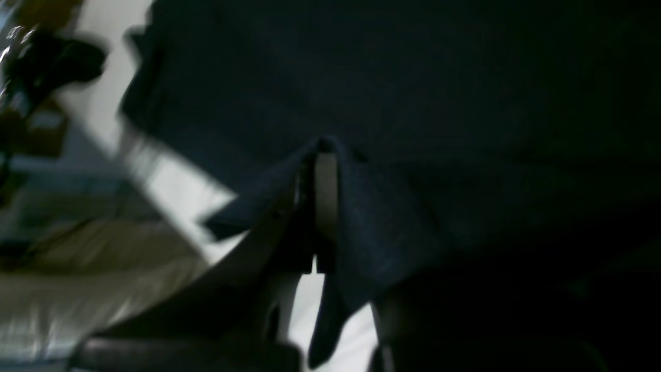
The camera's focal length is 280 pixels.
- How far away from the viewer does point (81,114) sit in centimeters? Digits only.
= 63.7
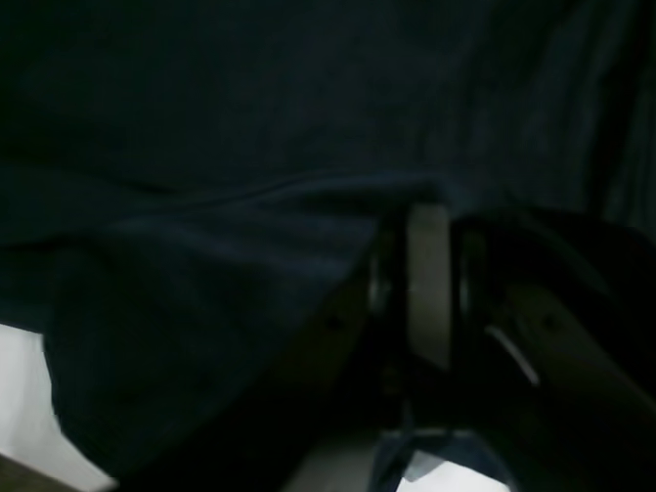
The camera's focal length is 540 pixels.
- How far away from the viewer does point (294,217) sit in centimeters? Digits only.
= 20.6
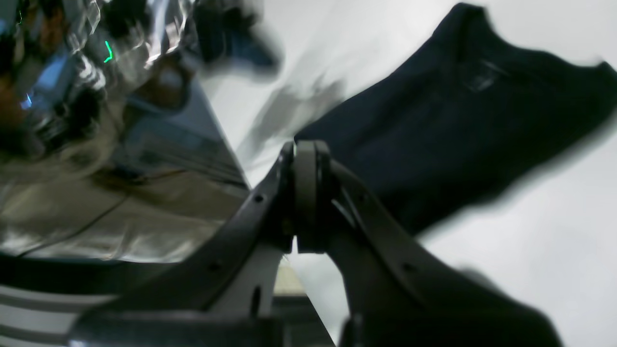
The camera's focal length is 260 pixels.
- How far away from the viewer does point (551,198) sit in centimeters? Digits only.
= 19.8
